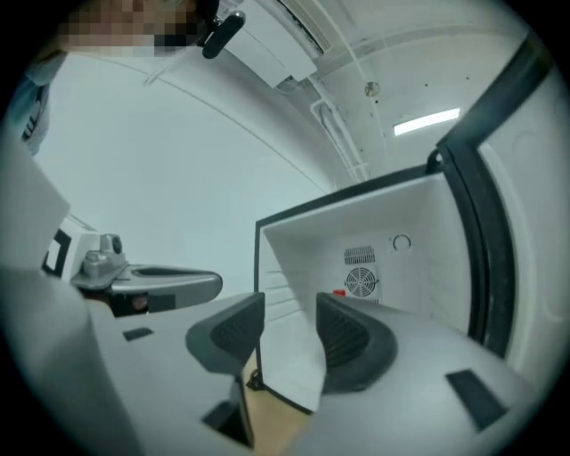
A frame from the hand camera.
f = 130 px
<question>What's the distance from my viewpoint to the fan grille at (362,282)? Reply in plain English.</question>
<answer>Close to 33.5 centimetres.</answer>
<question>Distance from camera to pixel (229,265) minus distance to pixel (173,196): what is it? Reply in plain English.</question>
<answer>Just about 15.8 centimetres.</answer>
<question>How big is the depth gap between pixel (314,264) and pixel (366,269)? Reply in plain English.</question>
<answer>Close to 11.1 centimetres.</answer>
<question>If you measured straight from the fan grille at (362,282) to pixel (366,269) with a ruler, what would you get? Reply in plain English.</question>
<answer>4.0 centimetres</answer>
<question>How far from the camera would you say pixel (292,103) is? Reply in plain English.</question>
<answer>The depth is 154.0 centimetres.</answer>
<question>Quick one: depth of pixel (304,132)? Reply in plain English.</question>
<answer>I'd say 194.2 centimetres.</answer>
<question>How far from the camera would you say pixel (276,134) is? Reply in plain English.</question>
<answer>Maybe 127.2 centimetres.</answer>
